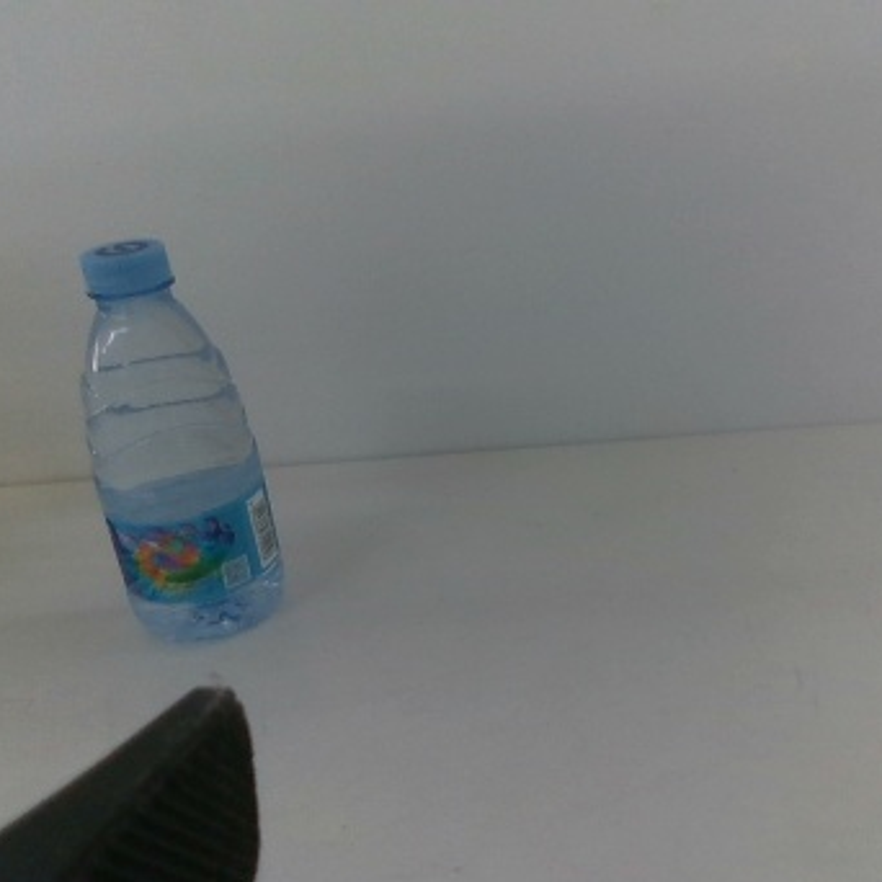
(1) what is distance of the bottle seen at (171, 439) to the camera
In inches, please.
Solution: 18.6
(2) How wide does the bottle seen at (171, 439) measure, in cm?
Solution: 6.3
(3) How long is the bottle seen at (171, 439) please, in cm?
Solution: 16.8
